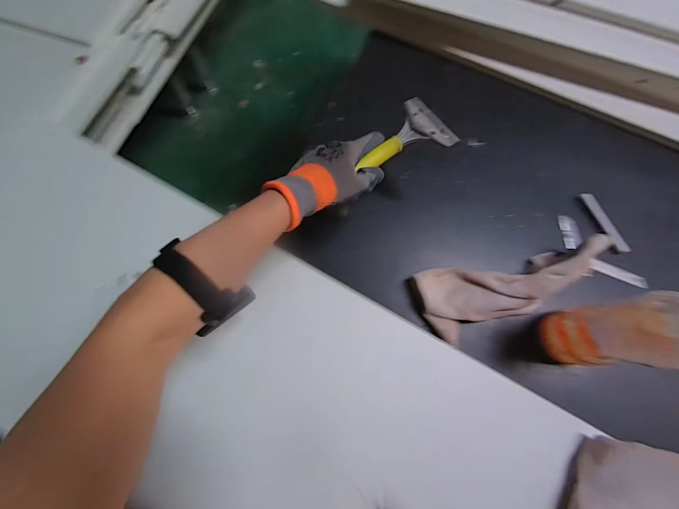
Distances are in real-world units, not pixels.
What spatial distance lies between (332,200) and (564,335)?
0.344 m

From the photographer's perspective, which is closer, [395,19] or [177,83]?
[395,19]

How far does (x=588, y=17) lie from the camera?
573 millimetres

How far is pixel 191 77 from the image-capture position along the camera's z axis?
54.78 inches

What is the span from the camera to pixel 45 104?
884mm

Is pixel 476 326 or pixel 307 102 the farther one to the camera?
pixel 307 102

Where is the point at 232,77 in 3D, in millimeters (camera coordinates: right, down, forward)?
(-510, -849, 1508)

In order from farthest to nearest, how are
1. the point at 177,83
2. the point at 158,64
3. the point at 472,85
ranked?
the point at 177,83 → the point at 158,64 → the point at 472,85

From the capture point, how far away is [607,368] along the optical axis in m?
0.453

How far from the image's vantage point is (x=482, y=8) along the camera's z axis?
596 mm

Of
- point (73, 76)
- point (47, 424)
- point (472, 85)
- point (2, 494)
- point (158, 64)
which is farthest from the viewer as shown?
point (158, 64)

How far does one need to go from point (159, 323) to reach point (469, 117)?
23.48 inches

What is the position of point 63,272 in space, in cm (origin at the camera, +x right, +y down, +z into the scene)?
(-108.7, 7.3, 124.2)

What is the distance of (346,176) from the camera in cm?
36.2

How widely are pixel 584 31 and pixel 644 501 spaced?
743mm

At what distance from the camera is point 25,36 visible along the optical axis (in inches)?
35.17

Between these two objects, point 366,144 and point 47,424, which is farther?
point 366,144

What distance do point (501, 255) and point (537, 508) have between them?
13.11 inches

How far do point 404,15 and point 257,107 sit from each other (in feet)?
3.733

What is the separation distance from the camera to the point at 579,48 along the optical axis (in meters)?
0.602

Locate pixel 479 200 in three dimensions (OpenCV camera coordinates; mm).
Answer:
(243, -93, 543)

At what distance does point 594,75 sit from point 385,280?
585 mm

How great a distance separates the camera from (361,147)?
0.373 meters
